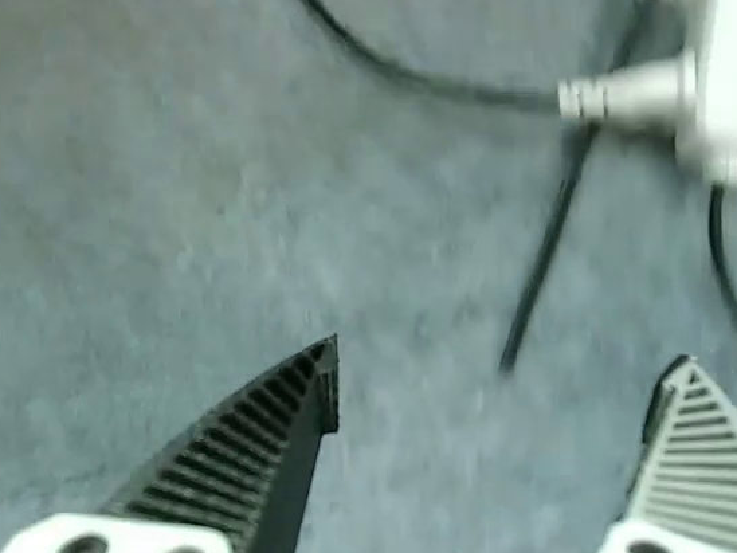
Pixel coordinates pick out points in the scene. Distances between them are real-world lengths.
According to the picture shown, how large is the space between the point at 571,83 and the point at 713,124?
0.05 meters

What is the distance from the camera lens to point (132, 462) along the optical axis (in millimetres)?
213

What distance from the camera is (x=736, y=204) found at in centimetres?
18.8

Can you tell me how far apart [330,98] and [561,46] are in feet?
0.28

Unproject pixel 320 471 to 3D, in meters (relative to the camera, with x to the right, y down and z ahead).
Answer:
(-0.016, 0.063, 0.198)

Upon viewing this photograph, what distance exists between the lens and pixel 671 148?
0.20 metres

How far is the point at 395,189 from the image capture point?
0.699 ft

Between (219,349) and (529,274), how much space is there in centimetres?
11.0

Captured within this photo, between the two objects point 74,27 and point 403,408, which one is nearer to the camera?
point 403,408

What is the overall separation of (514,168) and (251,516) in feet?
0.51

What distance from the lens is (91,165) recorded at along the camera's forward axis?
0.798ft

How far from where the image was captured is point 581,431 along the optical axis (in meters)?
0.18

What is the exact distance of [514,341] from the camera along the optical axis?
7.58 inches

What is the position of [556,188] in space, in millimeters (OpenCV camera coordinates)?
(62, -29, 201)

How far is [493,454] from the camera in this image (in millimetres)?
188

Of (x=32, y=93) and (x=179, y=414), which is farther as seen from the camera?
(x=32, y=93)

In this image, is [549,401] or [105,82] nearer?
[549,401]

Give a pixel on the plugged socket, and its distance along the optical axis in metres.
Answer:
(736, 57), 0.170 metres
